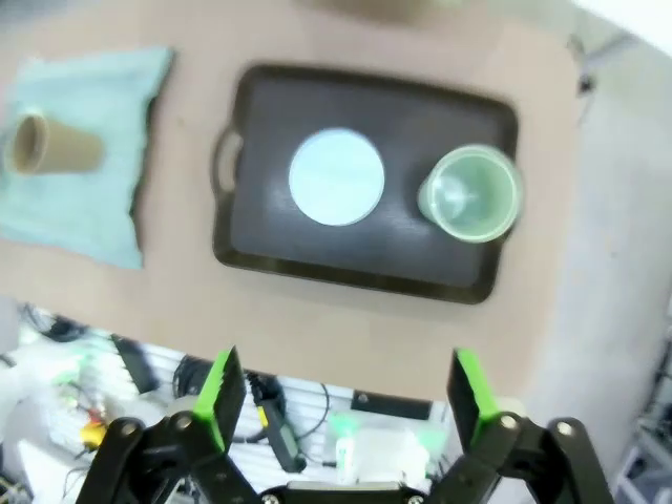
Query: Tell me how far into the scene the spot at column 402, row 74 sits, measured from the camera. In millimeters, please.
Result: approximately 476 mm
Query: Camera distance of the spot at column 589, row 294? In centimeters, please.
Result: approximately 129.3 cm
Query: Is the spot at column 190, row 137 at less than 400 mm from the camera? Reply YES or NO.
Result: NO
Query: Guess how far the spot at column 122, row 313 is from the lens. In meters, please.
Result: approximately 0.560 m
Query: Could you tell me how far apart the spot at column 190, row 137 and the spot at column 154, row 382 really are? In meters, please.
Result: approximately 0.533 m
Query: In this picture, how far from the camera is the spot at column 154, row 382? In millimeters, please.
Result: approximately 734 mm
